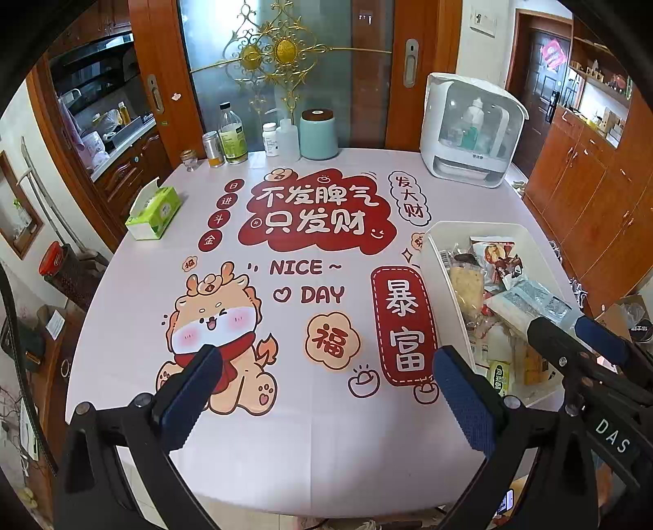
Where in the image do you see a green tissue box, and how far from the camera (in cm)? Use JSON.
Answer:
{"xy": [152, 210], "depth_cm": 46.6}

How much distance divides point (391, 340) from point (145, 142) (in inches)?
73.89

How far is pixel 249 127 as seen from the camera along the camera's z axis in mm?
671

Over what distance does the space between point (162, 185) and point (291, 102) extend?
482 mm

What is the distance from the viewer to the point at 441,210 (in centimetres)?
52.5

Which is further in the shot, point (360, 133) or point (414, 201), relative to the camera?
point (360, 133)

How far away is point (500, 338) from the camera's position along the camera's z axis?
1.087ft

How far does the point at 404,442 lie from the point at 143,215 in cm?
66.5

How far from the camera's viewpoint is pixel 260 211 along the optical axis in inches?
21.02

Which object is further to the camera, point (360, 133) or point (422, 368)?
point (360, 133)

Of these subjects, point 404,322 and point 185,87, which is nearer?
point 404,322

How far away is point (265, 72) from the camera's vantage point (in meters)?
0.53

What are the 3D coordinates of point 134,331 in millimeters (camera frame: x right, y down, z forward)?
(-357, 103, 364)

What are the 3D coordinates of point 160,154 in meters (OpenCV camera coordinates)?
(-1.216, -0.903, 1.409)

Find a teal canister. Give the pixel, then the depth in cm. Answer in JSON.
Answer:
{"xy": [318, 134], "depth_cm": 59.3}

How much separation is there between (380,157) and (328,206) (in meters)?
0.28

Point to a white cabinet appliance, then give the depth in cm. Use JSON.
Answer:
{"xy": [469, 130], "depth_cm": 48.8}

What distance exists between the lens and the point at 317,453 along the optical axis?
0.27 m

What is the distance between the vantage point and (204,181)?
635 millimetres

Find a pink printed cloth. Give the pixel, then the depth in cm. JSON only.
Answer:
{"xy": [310, 440], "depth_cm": 27.5}

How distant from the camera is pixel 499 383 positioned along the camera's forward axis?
0.920ft
